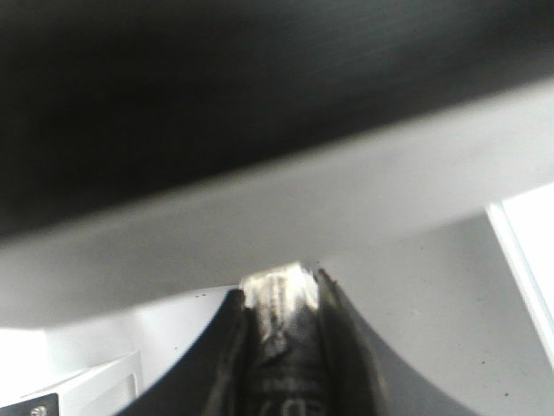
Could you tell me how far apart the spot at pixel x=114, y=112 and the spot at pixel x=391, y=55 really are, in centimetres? around 8.4 cm
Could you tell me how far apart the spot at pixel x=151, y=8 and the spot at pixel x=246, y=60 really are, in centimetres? around 2.4 cm
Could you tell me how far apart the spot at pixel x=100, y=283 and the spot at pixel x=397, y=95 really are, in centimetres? around 9.4 cm
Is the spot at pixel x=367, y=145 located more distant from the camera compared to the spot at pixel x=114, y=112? no
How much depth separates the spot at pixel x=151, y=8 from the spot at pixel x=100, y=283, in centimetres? around 2.4 cm
